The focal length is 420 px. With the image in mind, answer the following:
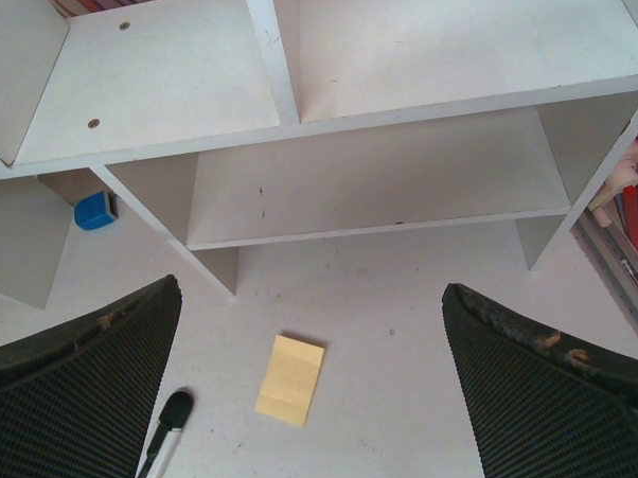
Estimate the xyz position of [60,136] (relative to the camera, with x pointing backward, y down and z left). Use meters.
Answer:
(-0.264, -0.066, 0.165)

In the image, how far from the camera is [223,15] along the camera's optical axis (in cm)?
29.1

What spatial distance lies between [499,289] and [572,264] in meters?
0.077

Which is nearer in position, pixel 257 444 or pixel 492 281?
pixel 257 444

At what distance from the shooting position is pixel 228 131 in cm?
23.9

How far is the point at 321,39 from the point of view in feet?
0.856

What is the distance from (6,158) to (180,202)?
12.9cm

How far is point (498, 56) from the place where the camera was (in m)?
0.229

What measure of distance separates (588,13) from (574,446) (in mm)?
247

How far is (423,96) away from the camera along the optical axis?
0.225 m

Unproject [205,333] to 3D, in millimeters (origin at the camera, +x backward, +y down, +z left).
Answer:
(-453, 102, 123)

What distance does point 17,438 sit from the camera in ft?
0.227

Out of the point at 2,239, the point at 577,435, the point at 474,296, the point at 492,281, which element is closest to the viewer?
the point at 577,435

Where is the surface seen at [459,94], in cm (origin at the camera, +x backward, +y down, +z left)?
(-22.1, -7.6, -7.4)

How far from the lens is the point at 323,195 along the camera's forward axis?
0.359 meters

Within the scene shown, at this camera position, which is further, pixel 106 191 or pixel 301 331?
pixel 106 191

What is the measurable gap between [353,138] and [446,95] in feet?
0.535

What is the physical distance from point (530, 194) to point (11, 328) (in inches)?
22.95

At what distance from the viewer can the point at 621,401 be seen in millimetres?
64

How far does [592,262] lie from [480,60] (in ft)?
0.963

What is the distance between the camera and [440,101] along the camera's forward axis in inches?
8.73

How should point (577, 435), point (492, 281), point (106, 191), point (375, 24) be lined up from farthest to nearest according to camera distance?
point (106, 191)
point (492, 281)
point (375, 24)
point (577, 435)

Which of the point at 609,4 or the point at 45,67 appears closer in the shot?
the point at 609,4
